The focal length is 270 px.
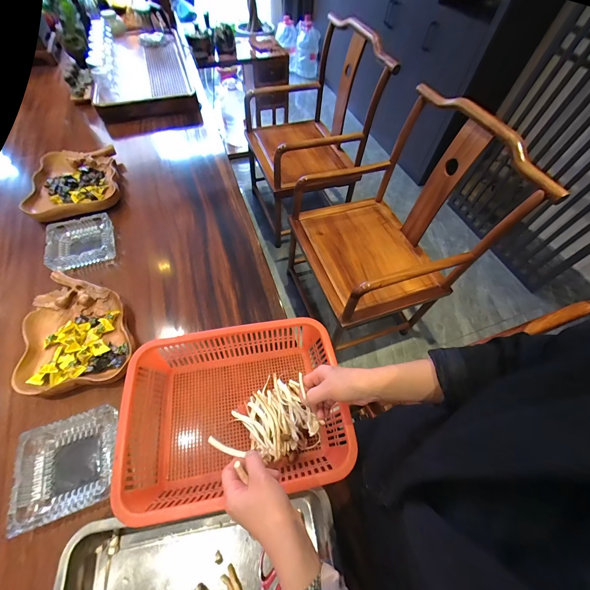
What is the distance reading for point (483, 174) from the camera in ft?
6.233

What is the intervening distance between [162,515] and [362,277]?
3.044ft

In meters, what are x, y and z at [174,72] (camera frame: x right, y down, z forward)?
(-0.562, -1.036, 1.244)

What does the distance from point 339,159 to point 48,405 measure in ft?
5.137

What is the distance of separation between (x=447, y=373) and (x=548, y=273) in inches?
70.50

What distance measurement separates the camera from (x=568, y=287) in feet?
5.181

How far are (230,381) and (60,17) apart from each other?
1.863 m

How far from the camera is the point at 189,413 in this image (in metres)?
0.541

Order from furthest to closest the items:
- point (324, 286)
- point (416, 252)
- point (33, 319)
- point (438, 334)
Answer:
point (438, 334) → point (416, 252) → point (324, 286) → point (33, 319)

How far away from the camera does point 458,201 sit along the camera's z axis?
6.522ft

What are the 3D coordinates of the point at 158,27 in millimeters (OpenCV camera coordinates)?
(-721, -1415, 1412)

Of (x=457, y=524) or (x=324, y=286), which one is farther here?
(x=324, y=286)

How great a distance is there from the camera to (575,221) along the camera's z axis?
1435 millimetres

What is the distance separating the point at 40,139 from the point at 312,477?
149.8 centimetres

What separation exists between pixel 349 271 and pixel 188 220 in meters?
0.631

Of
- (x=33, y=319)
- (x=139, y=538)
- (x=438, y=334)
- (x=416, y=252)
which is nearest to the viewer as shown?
(x=139, y=538)

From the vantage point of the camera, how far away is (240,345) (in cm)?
55.7

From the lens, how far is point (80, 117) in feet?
3.699

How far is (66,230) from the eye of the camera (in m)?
0.740

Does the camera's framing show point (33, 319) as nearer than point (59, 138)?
Yes

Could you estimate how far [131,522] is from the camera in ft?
1.222

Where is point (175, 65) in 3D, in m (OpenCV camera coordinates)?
(-0.570, -1.095, 1.275)

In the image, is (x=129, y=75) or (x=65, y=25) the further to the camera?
(x=129, y=75)
